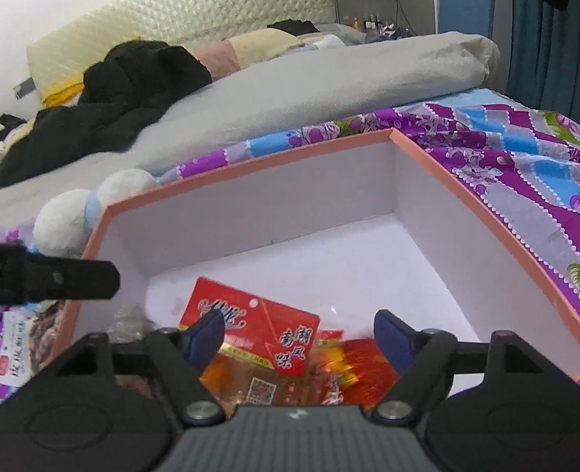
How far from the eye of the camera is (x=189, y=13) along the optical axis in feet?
4.644

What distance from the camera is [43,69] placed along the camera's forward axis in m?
1.299

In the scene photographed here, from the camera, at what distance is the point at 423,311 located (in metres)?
0.297

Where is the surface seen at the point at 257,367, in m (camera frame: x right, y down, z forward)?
(-0.024, 0.095, 0.224)

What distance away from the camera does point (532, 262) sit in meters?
0.170

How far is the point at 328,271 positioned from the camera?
1.189 ft

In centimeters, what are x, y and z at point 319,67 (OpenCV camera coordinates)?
(7.0, -41.3, 73.3)

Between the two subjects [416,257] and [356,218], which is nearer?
[416,257]

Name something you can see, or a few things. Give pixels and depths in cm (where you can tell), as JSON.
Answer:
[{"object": "purple-blue floral sheet", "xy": [536, 162], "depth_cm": 40.0}, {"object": "pink-rimmed white box", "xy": [276, 203], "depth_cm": 37.1}, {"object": "shiny red wrapper", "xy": [364, 361]}]

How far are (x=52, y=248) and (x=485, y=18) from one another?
1796 millimetres

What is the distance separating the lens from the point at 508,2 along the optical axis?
1.379 meters

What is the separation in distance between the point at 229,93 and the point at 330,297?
59.7 cm

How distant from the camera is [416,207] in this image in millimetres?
335

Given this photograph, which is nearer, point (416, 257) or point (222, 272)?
point (416, 257)

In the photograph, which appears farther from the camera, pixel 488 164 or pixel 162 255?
pixel 488 164

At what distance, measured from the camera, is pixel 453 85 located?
696 mm

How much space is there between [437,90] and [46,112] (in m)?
1.098

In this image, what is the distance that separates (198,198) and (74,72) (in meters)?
1.745
